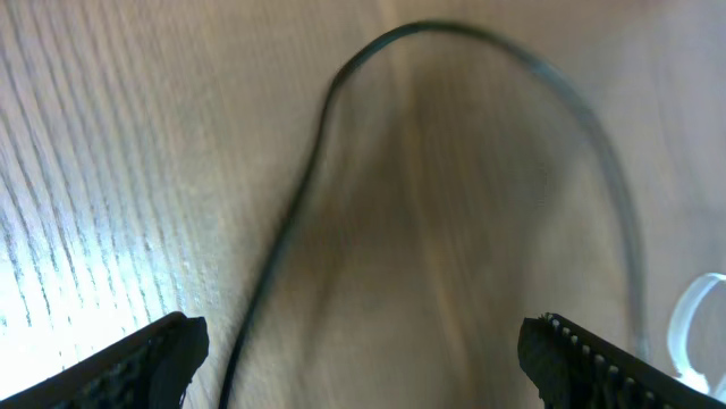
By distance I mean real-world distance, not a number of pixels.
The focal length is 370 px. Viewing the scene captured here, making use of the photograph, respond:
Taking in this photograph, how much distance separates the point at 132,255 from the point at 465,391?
0.183 m

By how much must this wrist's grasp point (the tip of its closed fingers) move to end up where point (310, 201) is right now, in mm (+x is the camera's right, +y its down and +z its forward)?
(-26, -35, 84)

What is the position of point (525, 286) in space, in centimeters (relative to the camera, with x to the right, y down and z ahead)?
(9.7, 5.0, 22.2)

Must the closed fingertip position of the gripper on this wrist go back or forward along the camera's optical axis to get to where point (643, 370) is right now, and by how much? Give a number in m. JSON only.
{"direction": "back", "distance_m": 0.029}

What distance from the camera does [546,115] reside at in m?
0.232

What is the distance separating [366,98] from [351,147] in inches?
1.08

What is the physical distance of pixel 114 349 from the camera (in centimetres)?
7.3

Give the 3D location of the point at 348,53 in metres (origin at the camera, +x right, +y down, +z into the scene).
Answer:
(-0.009, -0.077, 0.188)

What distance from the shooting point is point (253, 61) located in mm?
173

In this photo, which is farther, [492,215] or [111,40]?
[492,215]

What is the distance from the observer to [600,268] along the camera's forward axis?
24.4 centimetres

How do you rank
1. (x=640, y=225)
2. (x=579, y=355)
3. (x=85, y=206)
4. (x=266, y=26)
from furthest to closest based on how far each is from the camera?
(x=640, y=225) → (x=266, y=26) → (x=85, y=206) → (x=579, y=355)

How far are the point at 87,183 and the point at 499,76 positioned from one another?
0.218m

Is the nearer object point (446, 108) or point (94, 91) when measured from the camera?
point (94, 91)

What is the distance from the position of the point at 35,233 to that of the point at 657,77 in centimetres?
38.2

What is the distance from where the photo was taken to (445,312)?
0.203m

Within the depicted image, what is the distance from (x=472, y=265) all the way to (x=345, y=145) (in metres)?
0.098

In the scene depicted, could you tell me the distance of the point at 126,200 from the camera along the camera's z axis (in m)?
0.154

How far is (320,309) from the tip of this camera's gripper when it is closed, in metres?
0.089

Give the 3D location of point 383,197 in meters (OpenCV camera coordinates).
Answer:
(0.009, -0.004, 0.193)

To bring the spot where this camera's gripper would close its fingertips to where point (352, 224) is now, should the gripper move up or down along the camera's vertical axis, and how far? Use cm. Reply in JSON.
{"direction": "up", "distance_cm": 2.4}

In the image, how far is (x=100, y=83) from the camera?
15.2 centimetres

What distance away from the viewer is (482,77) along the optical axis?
0.710 feet

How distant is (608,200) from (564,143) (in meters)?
0.054

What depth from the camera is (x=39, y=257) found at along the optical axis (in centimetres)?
14.3

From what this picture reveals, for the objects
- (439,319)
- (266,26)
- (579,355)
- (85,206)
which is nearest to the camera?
(579,355)

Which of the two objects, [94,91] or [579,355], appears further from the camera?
[94,91]
